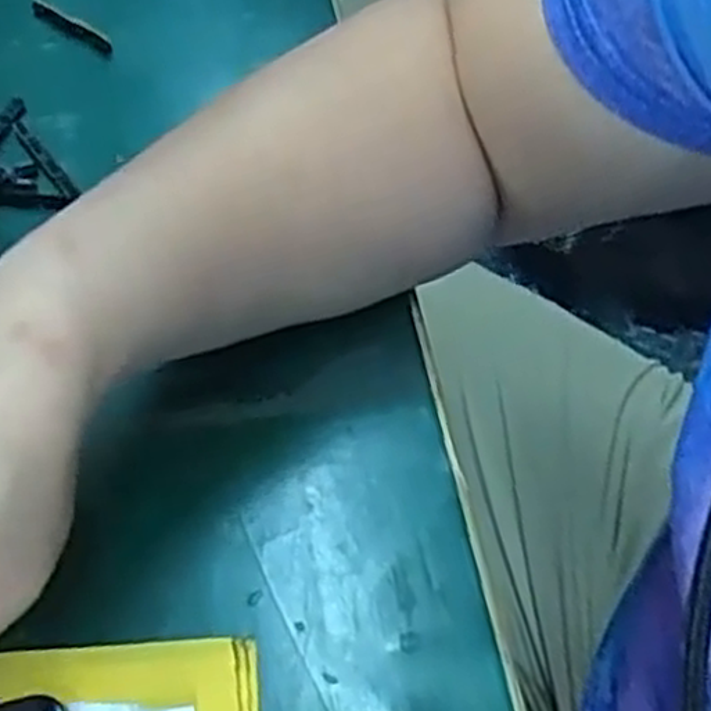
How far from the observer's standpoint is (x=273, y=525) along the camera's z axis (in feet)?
1.12

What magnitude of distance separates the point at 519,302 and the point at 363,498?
316 mm

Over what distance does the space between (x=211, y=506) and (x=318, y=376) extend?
6.4 cm

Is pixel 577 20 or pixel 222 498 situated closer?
pixel 577 20

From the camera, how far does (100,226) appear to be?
0.28m

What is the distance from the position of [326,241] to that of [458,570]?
115 millimetres

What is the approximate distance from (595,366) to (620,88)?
340 mm

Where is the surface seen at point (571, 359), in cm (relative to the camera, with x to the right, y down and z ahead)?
(12.6, 0.2, 62.5)

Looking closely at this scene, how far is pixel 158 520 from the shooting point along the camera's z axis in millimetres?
341

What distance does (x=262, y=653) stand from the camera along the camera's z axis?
31.4 cm

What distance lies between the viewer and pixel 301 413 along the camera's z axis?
1.217 feet

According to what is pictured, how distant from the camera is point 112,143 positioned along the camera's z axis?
17.99 inches

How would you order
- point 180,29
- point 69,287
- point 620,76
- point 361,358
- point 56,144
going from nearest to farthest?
1. point 69,287
2. point 620,76
3. point 361,358
4. point 56,144
5. point 180,29

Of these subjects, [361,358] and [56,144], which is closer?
[361,358]

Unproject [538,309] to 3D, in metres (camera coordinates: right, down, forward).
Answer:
(0.110, -0.028, 0.640)

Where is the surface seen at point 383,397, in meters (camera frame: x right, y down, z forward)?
(0.009, 0.015, 0.372)

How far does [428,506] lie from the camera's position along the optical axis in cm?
34.4

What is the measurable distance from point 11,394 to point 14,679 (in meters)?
0.10

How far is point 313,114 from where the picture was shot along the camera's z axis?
337 millimetres

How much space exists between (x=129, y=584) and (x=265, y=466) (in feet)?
0.21

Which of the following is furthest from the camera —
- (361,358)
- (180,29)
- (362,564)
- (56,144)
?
(180,29)

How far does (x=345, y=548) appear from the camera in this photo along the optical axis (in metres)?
0.34

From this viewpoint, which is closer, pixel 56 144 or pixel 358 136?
pixel 358 136
